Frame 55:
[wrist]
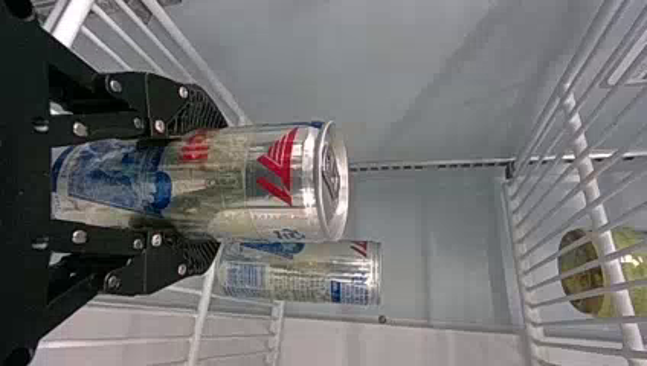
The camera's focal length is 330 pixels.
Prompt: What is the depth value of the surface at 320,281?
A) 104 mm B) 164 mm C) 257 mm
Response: C)

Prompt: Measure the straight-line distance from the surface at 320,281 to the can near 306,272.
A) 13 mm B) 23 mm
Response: A)

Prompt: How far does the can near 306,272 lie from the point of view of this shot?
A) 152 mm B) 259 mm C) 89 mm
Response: B)

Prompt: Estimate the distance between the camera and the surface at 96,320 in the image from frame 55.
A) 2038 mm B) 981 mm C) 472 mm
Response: C)

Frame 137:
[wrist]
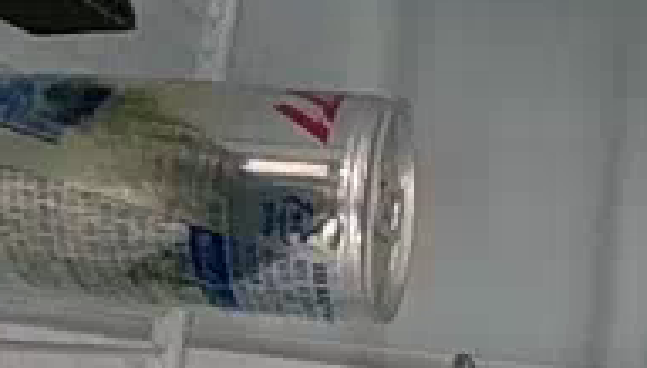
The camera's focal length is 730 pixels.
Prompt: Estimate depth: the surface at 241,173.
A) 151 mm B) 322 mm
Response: A)

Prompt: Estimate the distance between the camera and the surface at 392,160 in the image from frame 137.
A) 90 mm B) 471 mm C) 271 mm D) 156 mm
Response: D)

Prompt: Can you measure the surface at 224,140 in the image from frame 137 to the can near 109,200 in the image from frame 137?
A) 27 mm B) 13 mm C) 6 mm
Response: A)

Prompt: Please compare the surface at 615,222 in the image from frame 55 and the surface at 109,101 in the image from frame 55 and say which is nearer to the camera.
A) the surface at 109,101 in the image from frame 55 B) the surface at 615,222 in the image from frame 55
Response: A)

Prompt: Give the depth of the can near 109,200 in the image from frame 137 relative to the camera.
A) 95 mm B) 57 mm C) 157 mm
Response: C)

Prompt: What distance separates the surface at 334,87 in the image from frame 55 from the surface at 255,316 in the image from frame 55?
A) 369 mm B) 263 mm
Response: B)

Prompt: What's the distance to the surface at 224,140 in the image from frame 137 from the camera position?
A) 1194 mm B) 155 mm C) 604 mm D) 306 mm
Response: B)

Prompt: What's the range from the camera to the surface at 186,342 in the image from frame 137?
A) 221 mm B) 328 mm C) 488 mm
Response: B)

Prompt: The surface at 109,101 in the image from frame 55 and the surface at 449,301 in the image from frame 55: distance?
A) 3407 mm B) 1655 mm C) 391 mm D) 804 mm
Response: C)

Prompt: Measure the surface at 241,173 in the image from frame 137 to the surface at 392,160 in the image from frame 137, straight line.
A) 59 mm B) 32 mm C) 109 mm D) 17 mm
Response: B)

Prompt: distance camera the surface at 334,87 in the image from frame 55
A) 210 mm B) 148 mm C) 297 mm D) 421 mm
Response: C)

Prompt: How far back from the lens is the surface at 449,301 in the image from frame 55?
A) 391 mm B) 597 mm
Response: A)

